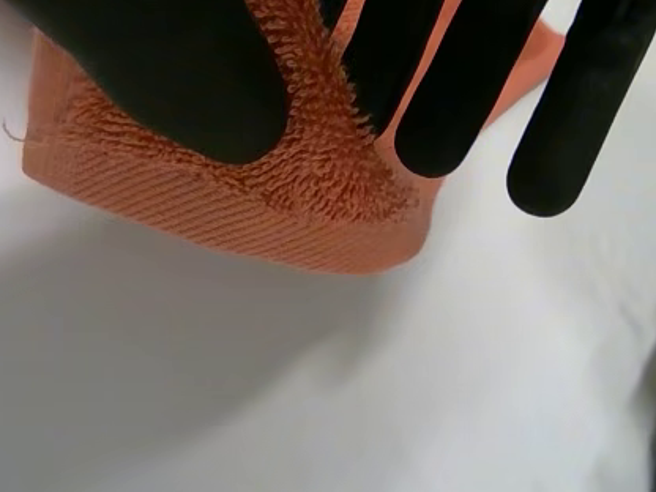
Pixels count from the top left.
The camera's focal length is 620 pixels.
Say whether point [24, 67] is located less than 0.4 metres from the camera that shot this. yes
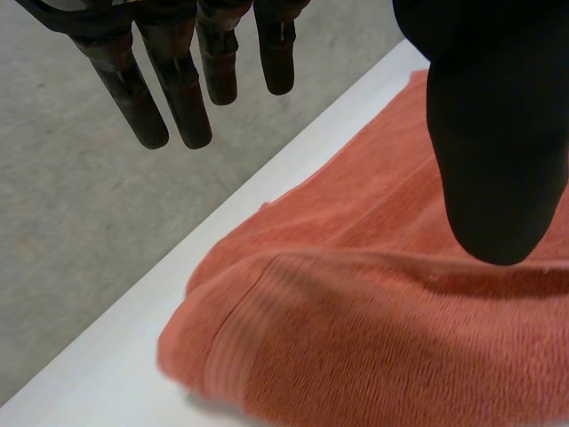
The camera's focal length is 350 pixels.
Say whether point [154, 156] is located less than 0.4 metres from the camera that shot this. no
